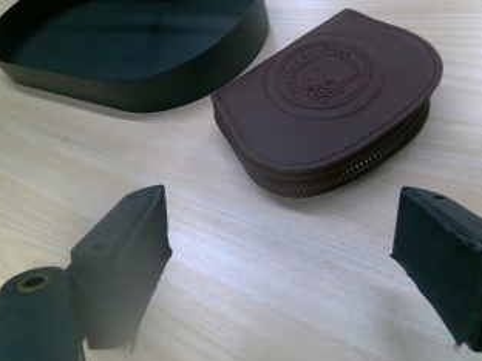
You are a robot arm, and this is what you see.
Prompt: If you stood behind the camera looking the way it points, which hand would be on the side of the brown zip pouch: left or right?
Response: right

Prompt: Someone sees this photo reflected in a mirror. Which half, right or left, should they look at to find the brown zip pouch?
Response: left

